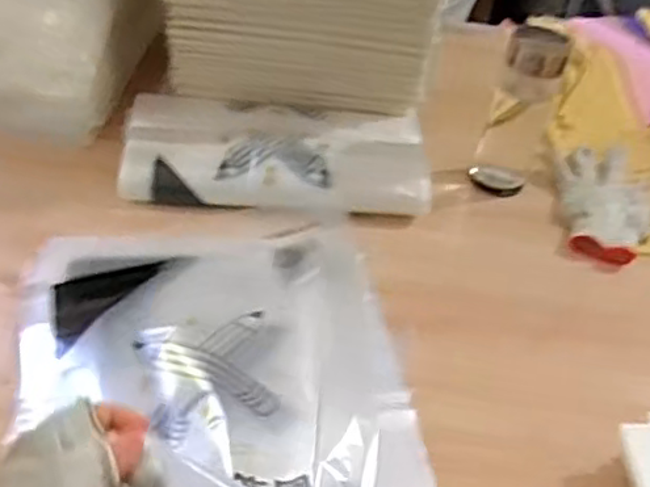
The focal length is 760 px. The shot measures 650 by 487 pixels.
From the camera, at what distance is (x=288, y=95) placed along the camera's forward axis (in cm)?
97.6

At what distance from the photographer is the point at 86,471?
1.244 ft

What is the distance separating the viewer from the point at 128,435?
41.0 cm

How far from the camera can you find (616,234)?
0.876 metres

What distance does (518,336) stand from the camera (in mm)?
808

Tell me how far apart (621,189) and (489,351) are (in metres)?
0.287

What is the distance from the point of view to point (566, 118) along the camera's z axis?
106.3 cm

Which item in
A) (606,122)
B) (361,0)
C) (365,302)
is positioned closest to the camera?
(365,302)

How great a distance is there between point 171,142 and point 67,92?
14.3 centimetres

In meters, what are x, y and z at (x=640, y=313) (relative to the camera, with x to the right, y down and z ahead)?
(0.331, 0.073, 0.826)

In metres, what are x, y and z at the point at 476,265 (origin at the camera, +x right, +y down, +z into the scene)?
(0.166, 0.025, 0.856)

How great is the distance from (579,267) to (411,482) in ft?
1.176

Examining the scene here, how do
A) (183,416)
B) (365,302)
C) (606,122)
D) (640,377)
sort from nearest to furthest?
(183,416)
(365,302)
(640,377)
(606,122)

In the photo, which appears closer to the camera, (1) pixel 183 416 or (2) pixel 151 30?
(1) pixel 183 416

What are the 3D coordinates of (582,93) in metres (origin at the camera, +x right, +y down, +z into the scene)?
(0.362, -0.211, 1.098)

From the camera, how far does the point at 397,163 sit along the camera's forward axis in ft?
2.831

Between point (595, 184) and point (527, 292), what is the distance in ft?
0.632

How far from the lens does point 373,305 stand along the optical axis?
0.717 metres

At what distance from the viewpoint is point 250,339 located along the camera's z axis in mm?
647

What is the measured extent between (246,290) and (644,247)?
1.505ft

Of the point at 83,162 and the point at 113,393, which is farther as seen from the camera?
the point at 83,162

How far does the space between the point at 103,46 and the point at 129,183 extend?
0.537 feet
